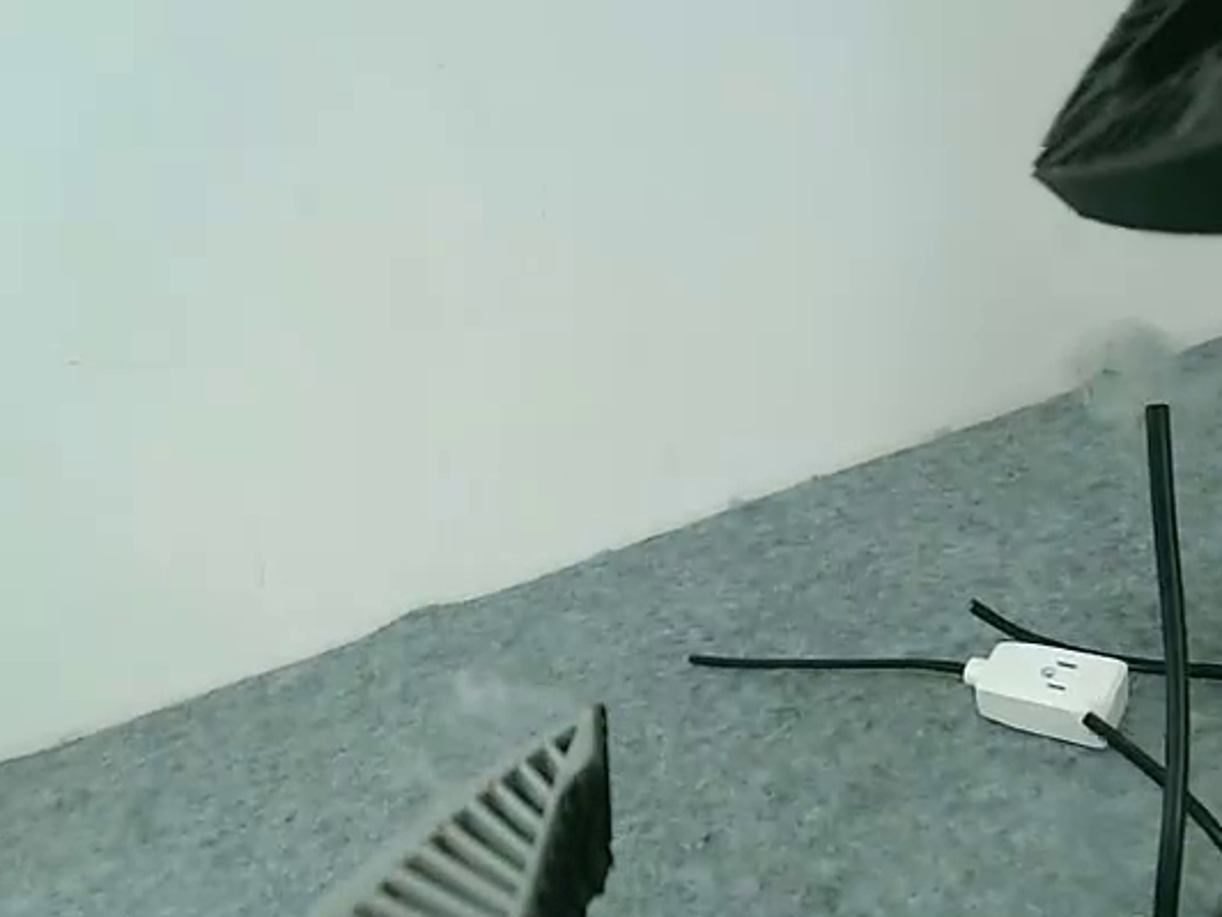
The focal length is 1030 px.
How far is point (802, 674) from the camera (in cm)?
44.5
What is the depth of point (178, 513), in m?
0.510
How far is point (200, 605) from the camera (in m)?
0.534
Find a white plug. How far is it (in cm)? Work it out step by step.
Pixel: (1034, 688)
Opposite edges: (966, 672), (1123, 707)
Apparent size = √((1123 - 966)² + (707 - 672)²) = 161 px
Physical size ≈ 5.7 cm
Depth = focal length × physical size / apparent size = 1030 × 5.7 / 161 = 36.5 cm
